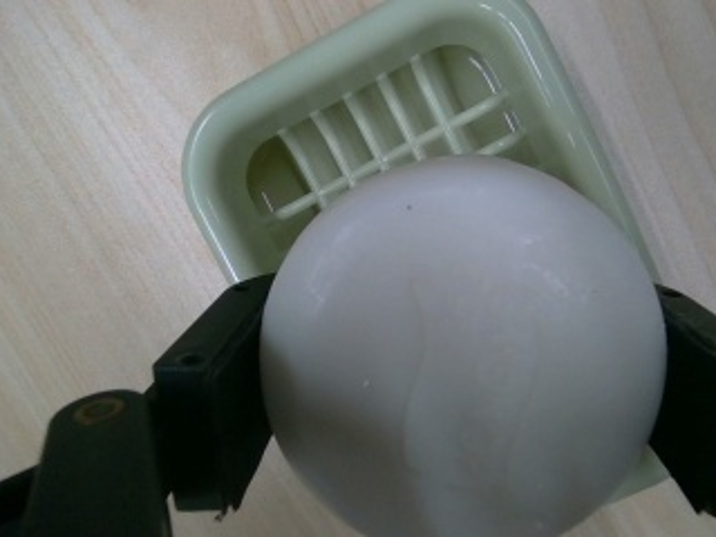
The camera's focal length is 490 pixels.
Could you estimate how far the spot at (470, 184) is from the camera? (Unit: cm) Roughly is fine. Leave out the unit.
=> 7
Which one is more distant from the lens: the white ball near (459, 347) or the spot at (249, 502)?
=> spot at (249, 502)
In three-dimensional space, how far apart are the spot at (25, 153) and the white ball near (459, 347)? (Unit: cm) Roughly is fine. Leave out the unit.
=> 14
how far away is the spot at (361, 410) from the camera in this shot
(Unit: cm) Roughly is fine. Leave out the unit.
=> 7
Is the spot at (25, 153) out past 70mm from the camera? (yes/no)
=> yes
